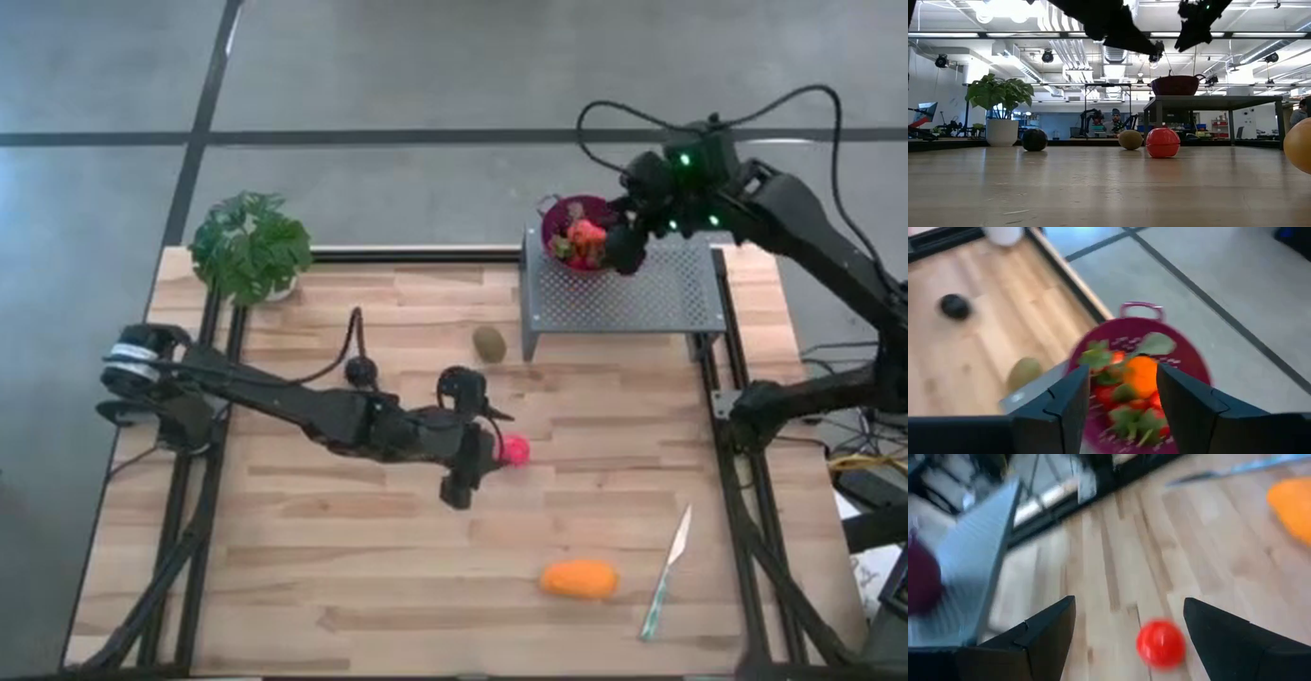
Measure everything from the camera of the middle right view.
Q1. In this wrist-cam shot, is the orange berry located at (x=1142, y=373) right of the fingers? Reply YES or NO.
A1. YES

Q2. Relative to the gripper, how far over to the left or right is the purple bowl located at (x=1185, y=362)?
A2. right 7.8 cm

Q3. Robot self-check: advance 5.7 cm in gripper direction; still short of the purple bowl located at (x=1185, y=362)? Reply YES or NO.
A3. YES

